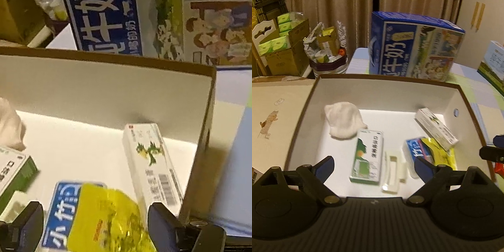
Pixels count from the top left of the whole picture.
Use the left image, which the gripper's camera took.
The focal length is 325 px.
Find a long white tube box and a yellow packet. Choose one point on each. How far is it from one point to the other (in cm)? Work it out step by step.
Long white tube box: pixel (152, 166), depth ≈ 31.9 cm
Yellow packet: pixel (121, 230), depth ≈ 28.4 cm
Gap across the image ≈ 6.4 cm
Depth gap = 31.9 - 28.4 = 3.5 cm
Total distance = sqrt(gap across the image^2 + depth gap^2) = sqrt(6.4^2 + 3.5^2) = 7.3 cm
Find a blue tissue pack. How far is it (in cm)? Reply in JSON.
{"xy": [63, 217], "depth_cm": 30.4}
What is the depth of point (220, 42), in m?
0.41
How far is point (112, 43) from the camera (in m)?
0.44
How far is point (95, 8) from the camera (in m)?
0.40
